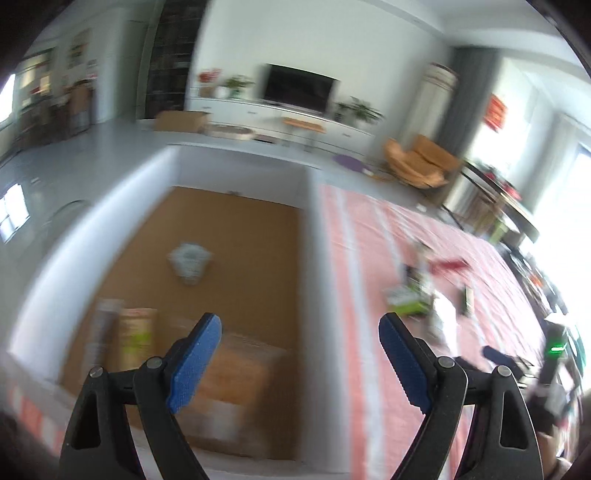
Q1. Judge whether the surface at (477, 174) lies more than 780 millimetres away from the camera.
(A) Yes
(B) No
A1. A

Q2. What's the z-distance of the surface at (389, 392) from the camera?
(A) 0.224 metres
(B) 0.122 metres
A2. A

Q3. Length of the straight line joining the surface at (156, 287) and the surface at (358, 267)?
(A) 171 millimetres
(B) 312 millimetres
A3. B

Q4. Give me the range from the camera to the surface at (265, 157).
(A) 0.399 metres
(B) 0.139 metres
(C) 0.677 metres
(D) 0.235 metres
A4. A

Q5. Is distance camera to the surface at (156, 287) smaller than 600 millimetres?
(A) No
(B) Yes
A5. B

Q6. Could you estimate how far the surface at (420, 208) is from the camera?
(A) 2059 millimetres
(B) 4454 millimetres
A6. A

